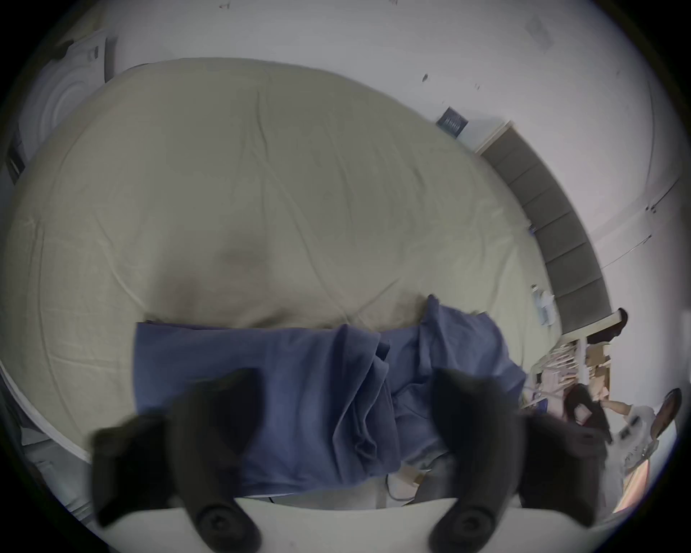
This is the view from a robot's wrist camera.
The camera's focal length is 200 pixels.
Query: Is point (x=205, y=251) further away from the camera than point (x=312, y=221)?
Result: no
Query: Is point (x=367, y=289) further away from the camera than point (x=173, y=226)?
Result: yes
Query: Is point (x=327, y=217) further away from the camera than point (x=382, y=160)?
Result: no
